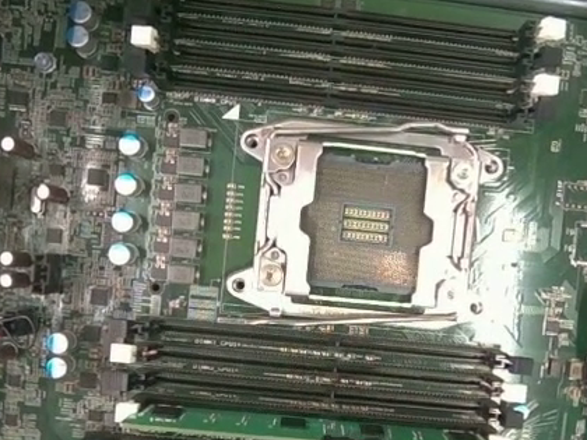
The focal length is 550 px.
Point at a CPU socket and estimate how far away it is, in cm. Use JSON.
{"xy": [369, 208], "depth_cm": 21.4}
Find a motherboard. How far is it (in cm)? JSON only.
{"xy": [310, 215], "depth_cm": 21.3}
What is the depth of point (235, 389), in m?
0.22
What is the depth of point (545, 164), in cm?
21.9
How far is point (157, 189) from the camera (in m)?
0.21
